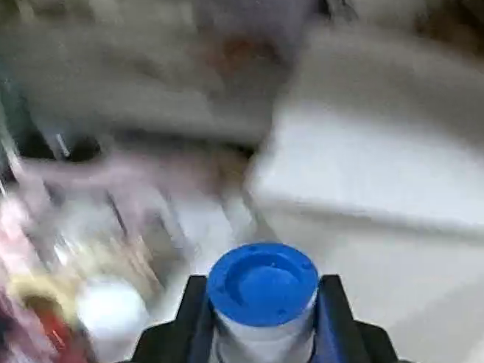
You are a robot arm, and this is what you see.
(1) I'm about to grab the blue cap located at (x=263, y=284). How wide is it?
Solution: Best guess: 2.9 centimeters.
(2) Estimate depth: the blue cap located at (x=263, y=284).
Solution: About 12.0 centimeters from the camera.
